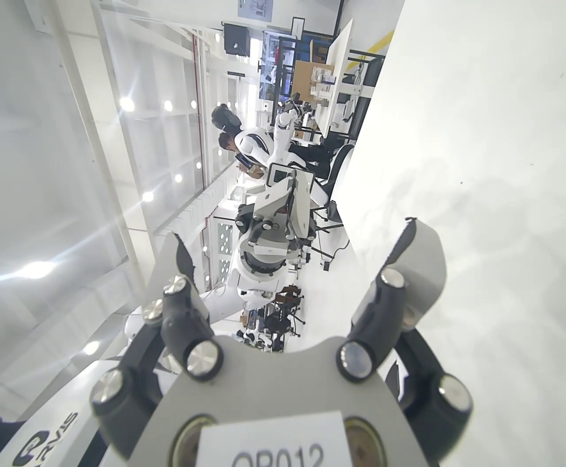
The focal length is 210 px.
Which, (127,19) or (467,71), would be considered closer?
(467,71)

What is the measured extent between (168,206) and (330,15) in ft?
18.35

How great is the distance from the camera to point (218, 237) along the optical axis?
20.454 feet

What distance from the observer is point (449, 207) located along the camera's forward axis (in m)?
0.20

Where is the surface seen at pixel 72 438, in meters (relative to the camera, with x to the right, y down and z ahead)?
(-0.299, 0.297, 0.266)

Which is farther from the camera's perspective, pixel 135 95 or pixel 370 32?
pixel 135 95

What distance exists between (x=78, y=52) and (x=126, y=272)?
145.93 inches

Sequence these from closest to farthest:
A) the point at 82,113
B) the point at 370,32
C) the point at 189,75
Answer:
the point at 370,32, the point at 82,113, the point at 189,75

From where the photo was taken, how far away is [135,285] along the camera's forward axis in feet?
14.75

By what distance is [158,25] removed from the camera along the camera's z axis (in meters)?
3.74

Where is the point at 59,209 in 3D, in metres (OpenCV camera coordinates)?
(-3.221, -0.208, 2.761)

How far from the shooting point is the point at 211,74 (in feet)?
16.49

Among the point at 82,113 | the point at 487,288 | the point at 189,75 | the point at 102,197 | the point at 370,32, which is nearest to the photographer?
the point at 487,288

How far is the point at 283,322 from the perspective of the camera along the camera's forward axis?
15.121 ft

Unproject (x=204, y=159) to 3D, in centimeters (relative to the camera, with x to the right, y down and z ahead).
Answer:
(-228.4, -184.3, 558.6)

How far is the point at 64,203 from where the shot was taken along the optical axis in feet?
9.22

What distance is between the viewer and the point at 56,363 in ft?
9.95

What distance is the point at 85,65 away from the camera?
8.541ft

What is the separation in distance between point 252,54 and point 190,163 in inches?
125.04

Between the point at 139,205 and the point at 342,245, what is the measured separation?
149.79 inches

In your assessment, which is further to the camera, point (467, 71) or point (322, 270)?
point (322, 270)

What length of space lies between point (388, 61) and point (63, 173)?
13.453 feet

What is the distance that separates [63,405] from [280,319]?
473.5cm
